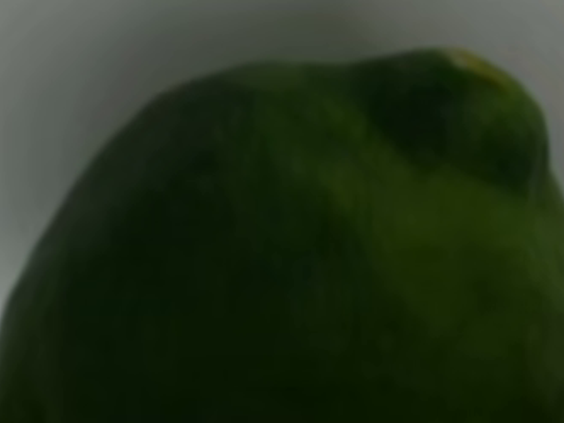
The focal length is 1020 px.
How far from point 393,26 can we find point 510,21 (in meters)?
0.015

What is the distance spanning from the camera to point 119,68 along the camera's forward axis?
0.140 metres

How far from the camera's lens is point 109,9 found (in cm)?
13.7

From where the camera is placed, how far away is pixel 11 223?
0.487ft

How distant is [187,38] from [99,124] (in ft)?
0.059

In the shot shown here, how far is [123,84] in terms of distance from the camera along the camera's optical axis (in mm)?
140

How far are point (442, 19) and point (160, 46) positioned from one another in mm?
38

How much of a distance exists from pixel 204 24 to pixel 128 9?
0.011 metres

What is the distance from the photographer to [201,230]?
101 millimetres

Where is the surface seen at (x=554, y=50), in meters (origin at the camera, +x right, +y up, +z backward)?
(0.036, 0.021, -0.139)

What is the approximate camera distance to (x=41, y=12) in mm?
137

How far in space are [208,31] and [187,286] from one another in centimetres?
5.0

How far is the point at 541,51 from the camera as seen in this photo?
13.9 centimetres

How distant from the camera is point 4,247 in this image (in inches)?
5.90

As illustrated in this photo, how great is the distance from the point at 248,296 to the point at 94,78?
0.180ft

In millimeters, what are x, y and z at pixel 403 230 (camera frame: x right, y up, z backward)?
(12, -2, -103)

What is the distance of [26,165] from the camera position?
0.145 meters

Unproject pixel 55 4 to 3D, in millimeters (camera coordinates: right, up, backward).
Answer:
(-31, 28, -136)
